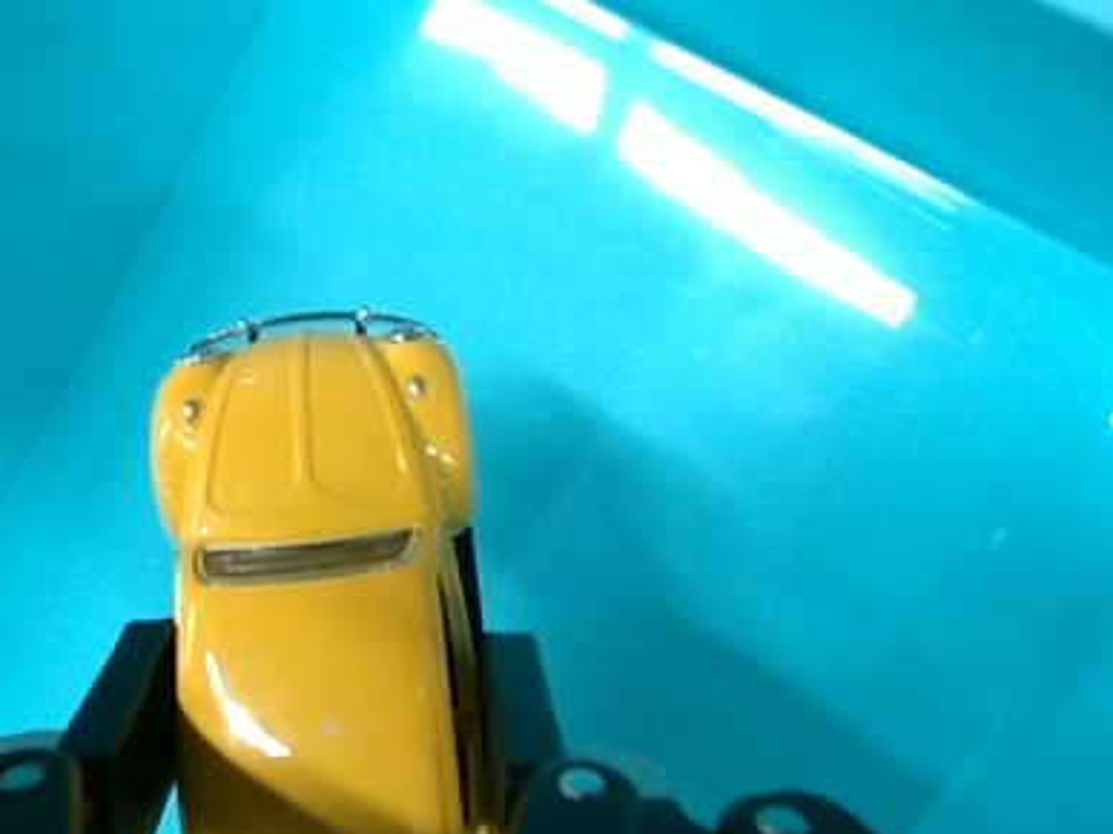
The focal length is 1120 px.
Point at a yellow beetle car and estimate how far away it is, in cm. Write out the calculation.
Pixel: (311, 434)
Opposite edges: (179, 658), (474, 644)
Size in the image = sqrt((474 - 179)**2 + (658 - 644)**2) = 295 px
True size ~ 3.8 cm
Depth = focal length * true size / size in the image = 1120 * 3.8 / 295 = 14.4 cm
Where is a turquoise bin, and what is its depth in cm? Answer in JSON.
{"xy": [853, 253], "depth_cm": 22.7}
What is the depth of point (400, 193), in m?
0.265
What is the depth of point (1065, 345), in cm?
21.1
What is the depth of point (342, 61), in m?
0.272
